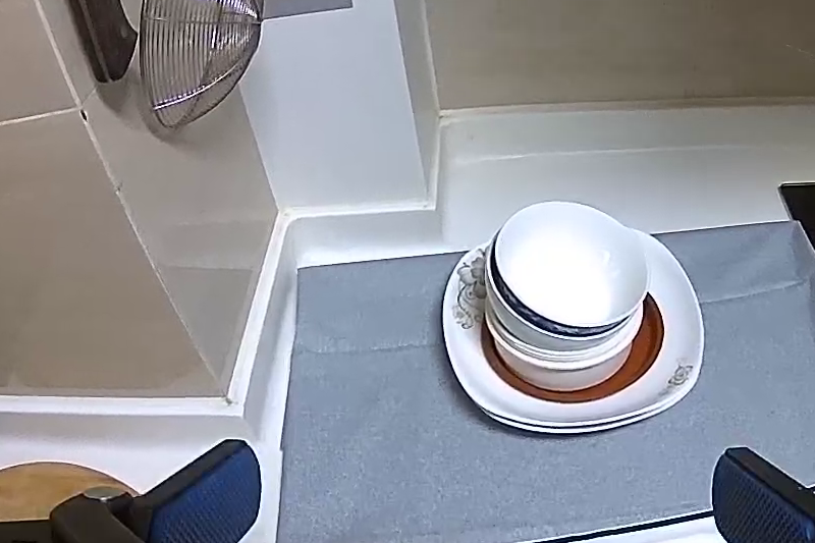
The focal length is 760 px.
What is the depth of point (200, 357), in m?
0.541
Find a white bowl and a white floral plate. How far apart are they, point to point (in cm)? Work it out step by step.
White bowl: at (572, 269), depth: about 57.3 cm
White floral plate: at (673, 371), depth: about 59.8 cm
Offset across the image: about 11.9 cm
Depth offset = 59.8 - 57.3 = 2.5 cm
Straight-line distance = sqrt(offset across the image^2 + depth offset^2) = sqrt(11.9^2 + 2.5^2) = 12.2 cm
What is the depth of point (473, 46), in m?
0.770
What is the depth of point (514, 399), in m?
0.591
